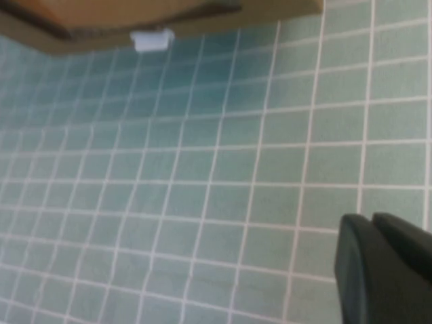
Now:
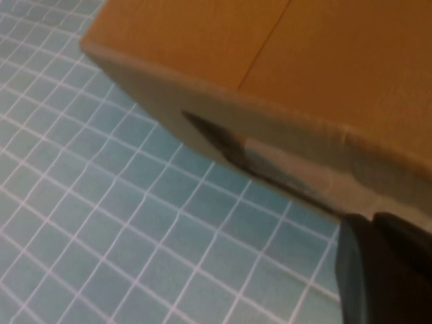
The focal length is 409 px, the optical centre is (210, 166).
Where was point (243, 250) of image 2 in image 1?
[138, 122]
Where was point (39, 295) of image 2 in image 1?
[16, 229]
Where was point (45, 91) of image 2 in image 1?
out of view
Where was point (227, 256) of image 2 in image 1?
[130, 132]
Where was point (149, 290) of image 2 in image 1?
[86, 182]
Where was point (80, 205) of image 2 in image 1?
[22, 158]
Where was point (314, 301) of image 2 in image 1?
[190, 125]
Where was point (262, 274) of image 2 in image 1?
[154, 129]
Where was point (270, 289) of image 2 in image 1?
[162, 135]
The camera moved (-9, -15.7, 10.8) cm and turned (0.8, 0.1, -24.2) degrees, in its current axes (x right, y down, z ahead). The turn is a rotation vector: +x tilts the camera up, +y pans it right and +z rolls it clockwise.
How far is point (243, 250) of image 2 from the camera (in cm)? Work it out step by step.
Match in image 1: (138, 122)
Lens distortion: small
With the camera's turn undone = (138, 122) rotated by (-0.8, -0.1, 24.2) degrees = (161, 102)
Shift in y = 102 − 250 = -148 px
Pixels from centre = 102 − 166 = -64 px
Depth = (focal length × move down − pixels from centre × move ahead) / shift = (409 × (-15.7) − (-64) × 10.8) / (-148) = (-6421.3 − (-691.2)) / (-148) = -5730.1 / (-148) = 38.7 cm
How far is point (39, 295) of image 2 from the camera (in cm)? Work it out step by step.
Match in image 1: (16, 229)
Lens distortion: small
With the camera's turn undone = (16, 229) rotated by (-0.8, -0.1, 24.2) degrees = (5, 149)
Shift in y = 149 − 295 = -146 px
Pixels from centre = 149 − 166 = -17 px
Depth = (focal length × move down − pixels from centre × move ahead) / shift = (409 × (-15.7) − (-17) × 10.8) / (-146) = (-6421.3 − (-183.6)) / (-146) = -6237.7 / (-146) = 42.7 cm
